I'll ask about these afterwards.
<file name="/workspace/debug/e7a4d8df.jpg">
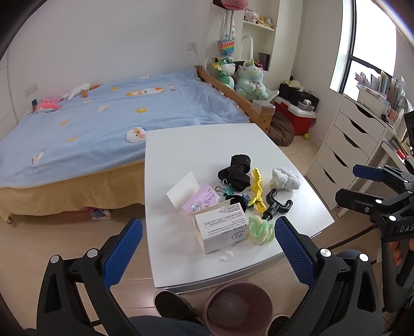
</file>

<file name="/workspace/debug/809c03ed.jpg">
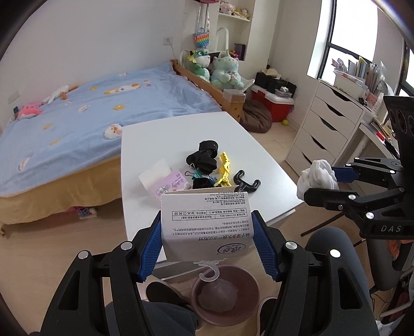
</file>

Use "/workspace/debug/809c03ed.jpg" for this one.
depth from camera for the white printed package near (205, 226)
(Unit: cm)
The white printed package near (205, 226) sits about 10.3 centimeters away.
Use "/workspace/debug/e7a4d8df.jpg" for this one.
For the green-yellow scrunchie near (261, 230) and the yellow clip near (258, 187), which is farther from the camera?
The yellow clip is farther.
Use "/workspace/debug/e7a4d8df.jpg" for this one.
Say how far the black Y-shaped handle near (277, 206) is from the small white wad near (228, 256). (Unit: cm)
Roughly 12.0 centimeters.
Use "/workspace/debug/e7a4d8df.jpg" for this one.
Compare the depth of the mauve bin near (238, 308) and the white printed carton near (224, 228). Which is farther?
The mauve bin lies farther out.
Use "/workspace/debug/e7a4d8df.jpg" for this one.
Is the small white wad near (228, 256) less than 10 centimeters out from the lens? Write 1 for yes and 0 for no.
0
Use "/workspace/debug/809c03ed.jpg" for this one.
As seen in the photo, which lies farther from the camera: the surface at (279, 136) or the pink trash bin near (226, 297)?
The surface at (279, 136) is the farther one.
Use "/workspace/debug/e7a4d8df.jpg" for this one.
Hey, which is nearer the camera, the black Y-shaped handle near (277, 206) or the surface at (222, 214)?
The surface at (222, 214), it seems.
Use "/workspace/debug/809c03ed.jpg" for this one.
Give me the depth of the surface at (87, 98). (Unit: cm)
Close to 78.5 centimeters.
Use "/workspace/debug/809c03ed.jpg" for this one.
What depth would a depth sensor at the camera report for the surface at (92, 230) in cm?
The surface at (92, 230) sits about 62.6 centimeters away.
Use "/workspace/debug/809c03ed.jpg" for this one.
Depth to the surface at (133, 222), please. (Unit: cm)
Approximately 22.7 centimeters.
